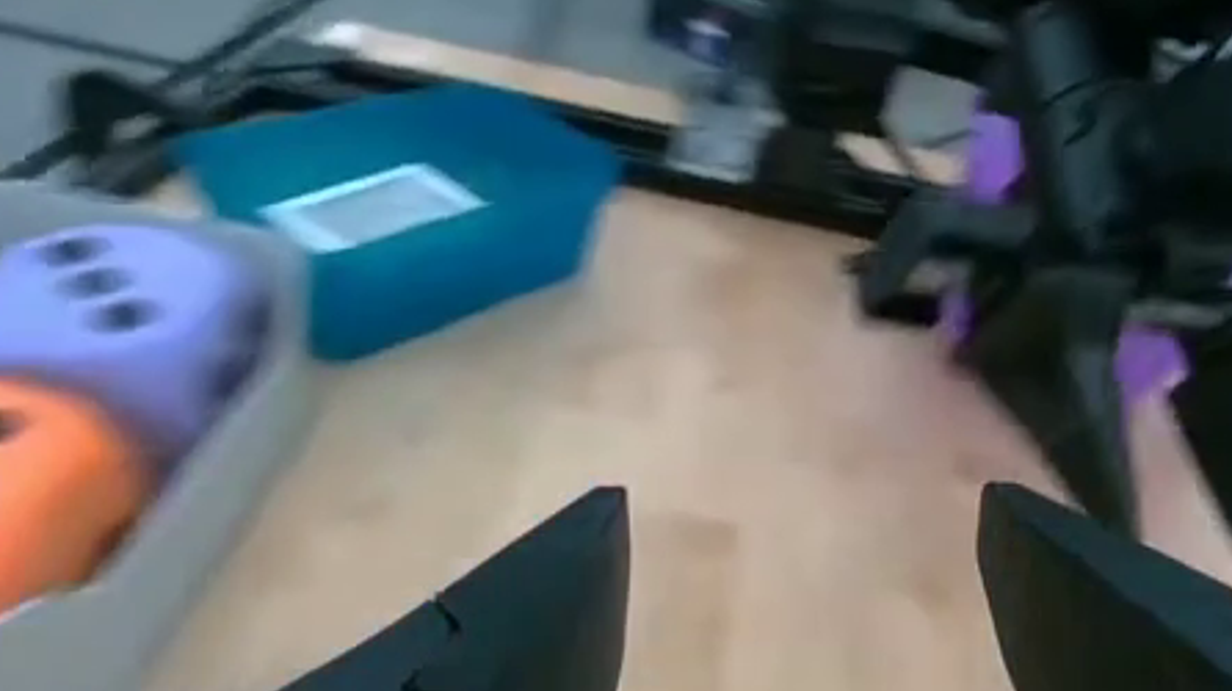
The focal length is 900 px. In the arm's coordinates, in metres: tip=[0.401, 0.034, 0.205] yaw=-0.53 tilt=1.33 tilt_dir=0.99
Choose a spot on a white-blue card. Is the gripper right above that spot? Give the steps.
White-blue card: pixel (366, 203)
Spot straight below the gripper: below the picture
Offset right in the picture ≈ -0.168 m
Offset up in the picture ≈ 0.343 m
Picture right, in the arm's axes = (cos(yaw), sin(yaw)) = (cos(-0.53), sin(-0.53)) = (0.863, -0.506)
Picture up, in the arm's axes = (-sin(yaw), cos(yaw)) = (0.506, 0.863)
Move = offset right · picture right + offset up · picture up = -0.168 · (0.863, -0.506) + 0.343 · (0.506, 0.863) = (0.029, 0.381) m
Goal = tip + move = (0.401, 0.034) + (0.029, 0.381) = (0.430, 0.415) m
Length of the move = √(0.029² + 0.381²) = 0.382 m
Lined up (within 0.02 m)? 0.382 ≥ 0.02, so no
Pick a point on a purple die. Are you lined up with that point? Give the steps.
Purple die: pixel (106, 322)
Spot straight below the gripper: below the picture
Offset right in the picture ≈ -0.194 m
Offset up in the picture ≈ 0.168 m
Picture right, in the arm's axes = (cos(yaw), sin(yaw)) = (cos(-0.53), sin(-0.53)) = (0.863, -0.506)
Picture up, in the arm's axes = (-sin(yaw), cos(yaw)) = (0.506, 0.863)
Move = offset right · picture right + offset up · picture up = -0.194 · (0.863, -0.506) + 0.168 · (0.506, 0.863) = (-0.082, 0.243) m
Goal = tip + move = (0.401, 0.034) + (-0.082, 0.243) = (0.319, 0.277) m
Length of the move = √((-0.082)² + 0.243²) = 0.256 m
Lined up (within 0.02 m)? 0.256 ≥ 0.02, so no
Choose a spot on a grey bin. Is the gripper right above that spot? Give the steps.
Grey bin: pixel (161, 545)
Spot straight below the gripper: below the picture
Offset right in the picture ≈ -0.155 m
Offset up in the picture ≈ 0.113 m
Picture right, in the arm's axes = (cos(yaw), sin(yaw)) = (cos(-0.53), sin(-0.53)) = (0.863, -0.506)
Picture up, in the arm's axes = (-sin(yaw), cos(yaw)) = (0.506, 0.863)
Move = offset right · picture right + offset up · picture up = -0.155 · (0.863, -0.506) + 0.113 · (0.506, 0.863) = (-0.077, 0.176) m
Goal = tip + move = (0.401, 0.034) + (-0.077, 0.176) = (0.324, 0.210) m
Length of the move = √((-0.077)² + 0.176²) = 0.192 m
Lined up (within 0.02 m)? 0.192 ≥ 0.02, so no
